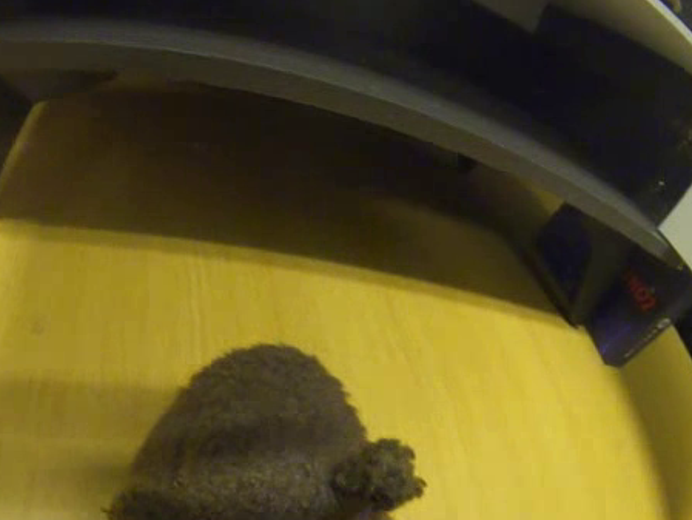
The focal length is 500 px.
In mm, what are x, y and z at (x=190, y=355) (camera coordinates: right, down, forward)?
(-77, 54, 233)

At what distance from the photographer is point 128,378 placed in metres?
0.206

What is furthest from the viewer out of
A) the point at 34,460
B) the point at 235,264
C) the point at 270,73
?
the point at 235,264

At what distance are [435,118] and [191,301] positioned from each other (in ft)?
0.569

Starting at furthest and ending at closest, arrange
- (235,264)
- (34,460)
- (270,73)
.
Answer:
(235,264) > (270,73) > (34,460)

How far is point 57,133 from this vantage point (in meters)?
0.354

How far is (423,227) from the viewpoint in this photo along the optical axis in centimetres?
44.3

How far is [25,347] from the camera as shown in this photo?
19.4 centimetres

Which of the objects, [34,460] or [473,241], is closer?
[34,460]

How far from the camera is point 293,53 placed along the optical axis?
236 mm

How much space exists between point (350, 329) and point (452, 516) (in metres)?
0.135

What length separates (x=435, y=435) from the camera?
0.263 meters

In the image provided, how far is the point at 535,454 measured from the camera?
293 mm

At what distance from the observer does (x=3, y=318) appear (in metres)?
0.201

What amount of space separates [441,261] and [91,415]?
1.008 feet

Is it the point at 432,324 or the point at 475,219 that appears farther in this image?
the point at 475,219

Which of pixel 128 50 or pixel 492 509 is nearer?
pixel 128 50

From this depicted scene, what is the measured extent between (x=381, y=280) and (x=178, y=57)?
0.716 ft

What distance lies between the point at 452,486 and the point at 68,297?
0.239 m

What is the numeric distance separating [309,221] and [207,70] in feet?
0.628

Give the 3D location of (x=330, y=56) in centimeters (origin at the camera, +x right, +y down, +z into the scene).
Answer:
(0.4, -12.7, 25.6)

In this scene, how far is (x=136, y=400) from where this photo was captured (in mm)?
199

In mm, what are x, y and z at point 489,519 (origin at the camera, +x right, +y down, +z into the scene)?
(94, 148, 237)
